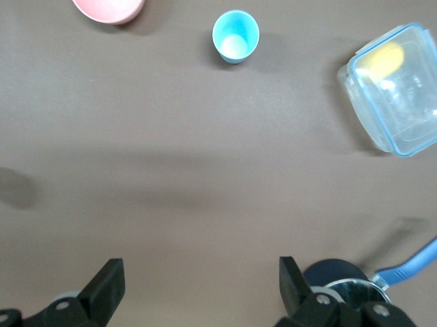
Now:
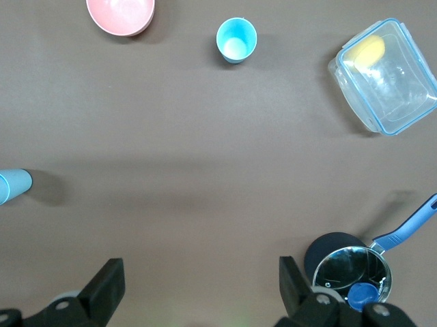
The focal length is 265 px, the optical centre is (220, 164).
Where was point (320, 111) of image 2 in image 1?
[325, 123]
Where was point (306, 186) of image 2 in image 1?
[304, 206]
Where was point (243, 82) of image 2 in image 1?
[241, 85]
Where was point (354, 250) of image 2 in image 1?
[354, 283]
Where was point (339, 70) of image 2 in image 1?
[350, 79]
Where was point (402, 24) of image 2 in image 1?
[426, 30]
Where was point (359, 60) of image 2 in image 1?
[374, 69]
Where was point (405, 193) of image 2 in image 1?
[415, 221]
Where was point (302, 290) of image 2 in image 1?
on the gripper
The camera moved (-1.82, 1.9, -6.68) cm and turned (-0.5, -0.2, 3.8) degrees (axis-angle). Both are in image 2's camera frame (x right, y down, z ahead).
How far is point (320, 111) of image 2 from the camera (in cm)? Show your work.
Match in image 1: (325, 123)
Lens distortion: small
Corrected for the turn = (325, 123) rotated by (0.5, 0.2, -3.8) degrees = (323, 114)
Parallax in x = 323 - 320 = 3 px, too small to triangulate
Depth by eye ≈ 58.7 cm
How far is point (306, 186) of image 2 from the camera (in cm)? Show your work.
Match in image 1: (304, 206)
Lens distortion: small
Corrected for the turn = (304, 206) rotated by (0.5, 0.2, -3.8) degrees = (307, 198)
Parallax in y = 198 - 186 = 12 px
Pixels from centre = 198 - 164 = 34 px
Depth = (focal length * move down - pixels from centre * move ahead) / parallax = (265 * 1.9 - 34 * (-6.68)) / 12 = (503.5 - (-227.12)) / 12 = 730.62 / 12 = 60.9 cm
